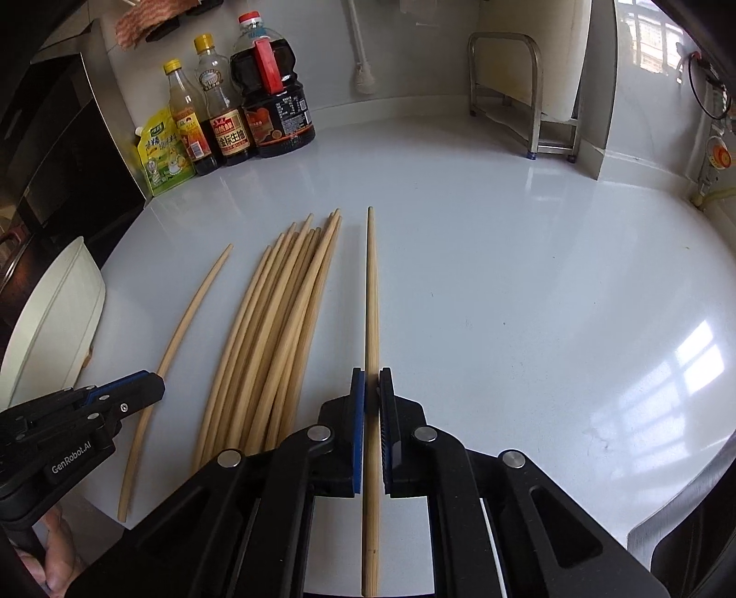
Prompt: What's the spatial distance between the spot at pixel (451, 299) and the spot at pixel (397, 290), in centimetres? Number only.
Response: 3.5

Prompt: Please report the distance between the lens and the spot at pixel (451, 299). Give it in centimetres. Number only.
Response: 16.8

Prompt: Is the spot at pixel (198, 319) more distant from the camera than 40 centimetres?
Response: no

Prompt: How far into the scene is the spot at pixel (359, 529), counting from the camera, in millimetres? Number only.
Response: 101

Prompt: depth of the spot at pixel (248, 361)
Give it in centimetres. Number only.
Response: 15.7

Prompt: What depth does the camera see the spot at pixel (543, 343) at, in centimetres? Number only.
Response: 14.0

